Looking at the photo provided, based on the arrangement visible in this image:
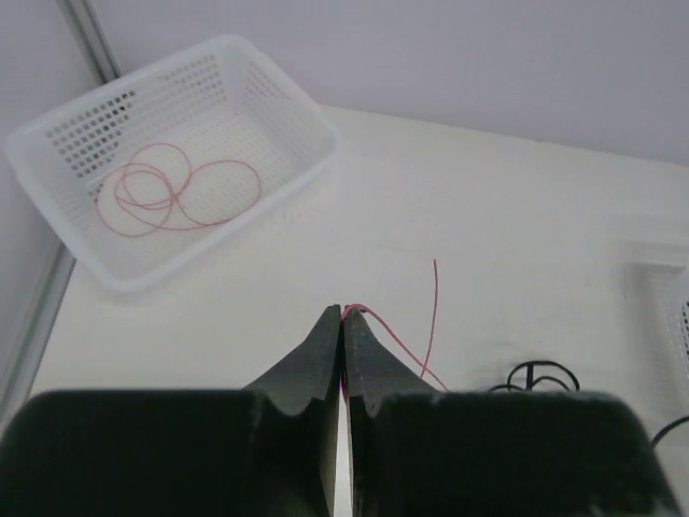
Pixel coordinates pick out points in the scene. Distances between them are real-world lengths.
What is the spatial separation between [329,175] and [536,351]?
40.1cm

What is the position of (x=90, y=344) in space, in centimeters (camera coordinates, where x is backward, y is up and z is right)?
(-51.2, -9.6, -31.2)

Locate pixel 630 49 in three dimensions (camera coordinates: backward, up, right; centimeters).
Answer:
(-59.0, 30.5, 40.2)

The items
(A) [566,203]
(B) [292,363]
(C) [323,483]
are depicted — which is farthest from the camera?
(A) [566,203]

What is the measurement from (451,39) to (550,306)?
414 millimetres

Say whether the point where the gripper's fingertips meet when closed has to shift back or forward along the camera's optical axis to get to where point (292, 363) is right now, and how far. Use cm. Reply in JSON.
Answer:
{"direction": "back", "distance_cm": 5.8}

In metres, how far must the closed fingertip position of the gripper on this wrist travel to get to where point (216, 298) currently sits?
0.44

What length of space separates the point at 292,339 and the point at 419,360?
17.1 cm

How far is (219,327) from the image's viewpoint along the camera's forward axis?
0.54 metres

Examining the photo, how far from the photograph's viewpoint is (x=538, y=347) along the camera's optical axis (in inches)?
23.51

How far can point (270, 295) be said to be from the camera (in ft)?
1.86

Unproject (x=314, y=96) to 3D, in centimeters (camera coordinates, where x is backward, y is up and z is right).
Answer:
(-70.8, 28.4, -5.2)

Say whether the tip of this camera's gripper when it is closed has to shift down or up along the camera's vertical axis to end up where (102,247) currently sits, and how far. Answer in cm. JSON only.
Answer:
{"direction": "up", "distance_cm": 4.1}

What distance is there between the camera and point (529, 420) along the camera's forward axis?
32 millimetres

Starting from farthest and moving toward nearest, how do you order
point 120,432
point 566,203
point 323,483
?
point 566,203
point 323,483
point 120,432

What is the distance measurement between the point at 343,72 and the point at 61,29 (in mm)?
391

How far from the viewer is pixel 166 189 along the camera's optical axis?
1.976ft

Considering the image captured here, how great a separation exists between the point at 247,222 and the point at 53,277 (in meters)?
0.29

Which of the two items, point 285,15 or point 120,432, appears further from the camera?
point 285,15

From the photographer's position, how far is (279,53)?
2.087 feet

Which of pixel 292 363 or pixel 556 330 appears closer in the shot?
pixel 292 363

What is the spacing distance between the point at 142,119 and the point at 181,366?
35.1cm

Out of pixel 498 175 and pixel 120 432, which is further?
pixel 498 175

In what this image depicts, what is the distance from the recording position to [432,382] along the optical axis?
1.817 feet

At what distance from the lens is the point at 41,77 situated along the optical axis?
532mm

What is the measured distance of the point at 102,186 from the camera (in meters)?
0.59

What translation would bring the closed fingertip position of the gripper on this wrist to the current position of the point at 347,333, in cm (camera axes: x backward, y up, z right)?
(3.6, -0.1, 0.2)
